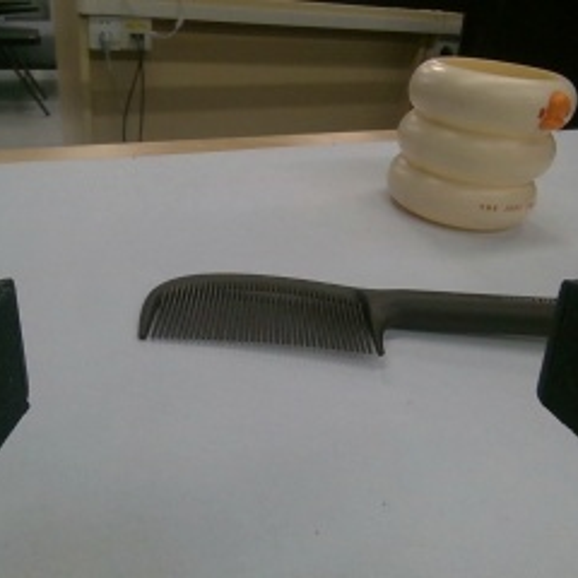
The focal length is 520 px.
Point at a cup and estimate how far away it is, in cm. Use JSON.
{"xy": [490, 104], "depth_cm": 31.4}
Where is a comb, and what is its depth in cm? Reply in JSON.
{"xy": [234, 307], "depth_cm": 24.8}
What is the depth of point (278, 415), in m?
0.20
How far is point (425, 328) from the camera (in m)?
0.25
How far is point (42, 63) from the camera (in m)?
3.08
